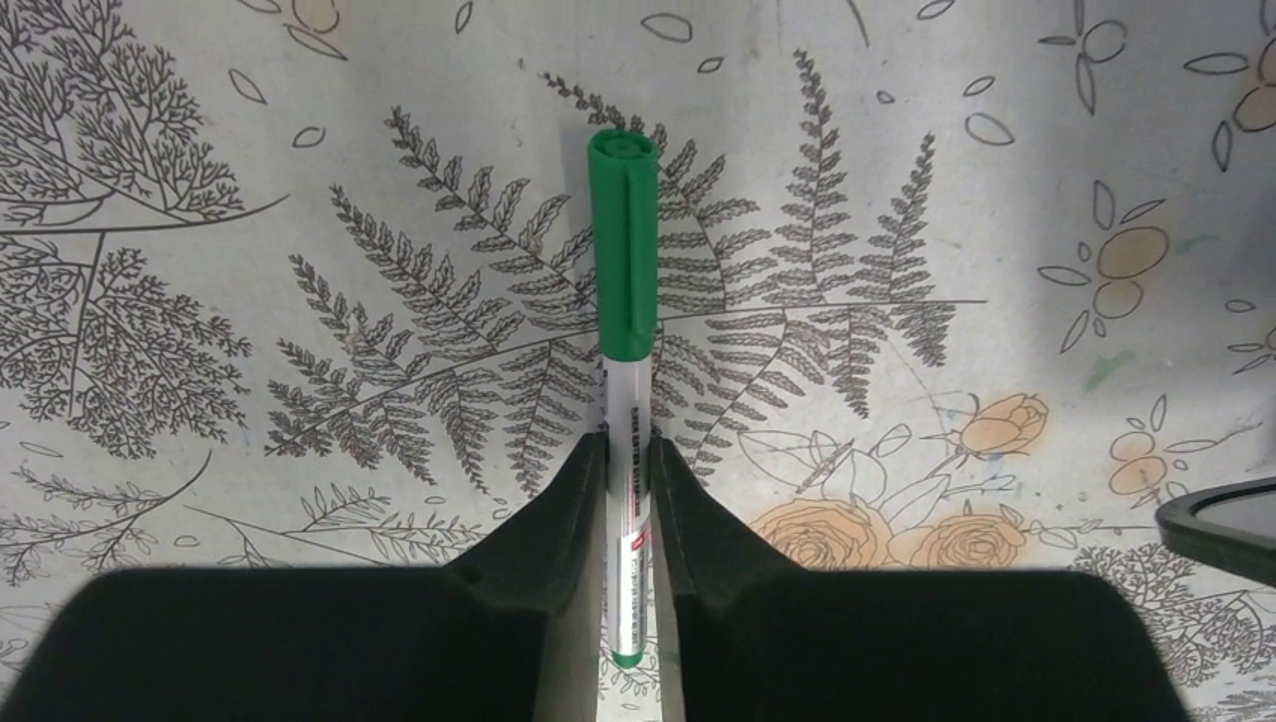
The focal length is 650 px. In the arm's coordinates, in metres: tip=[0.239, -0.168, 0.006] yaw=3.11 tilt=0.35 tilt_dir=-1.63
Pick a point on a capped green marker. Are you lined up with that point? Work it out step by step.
Capped green marker: at (626, 241)
Spot straight below the gripper: (631, 444)
Gap right in the image ≈ -0.001 m
Gap up in the image ≈ 0.052 m
Image right, in the arm's axes = (cos(yaw), sin(yaw)) = (cos(3.11), sin(3.11)) = (-1.000, 0.032)
Image up, in the arm's axes = (-sin(yaw), cos(yaw)) = (-0.032, -1.000)
Move = gap right × image right + gap up × image up = -0.001 × (-1.000, 0.032) + 0.052 × (-0.032, -1.000) = (-0.001, -0.052) m
Target = tip + move = (0.239, -0.168) + (-0.001, -0.052) = (0.238, -0.220) m
Distance to move = √((-0.001)² + (-0.052)²) = 0.052 m
Lined up (within 0.02 m)? 0.052 ≥ 0.02, so no
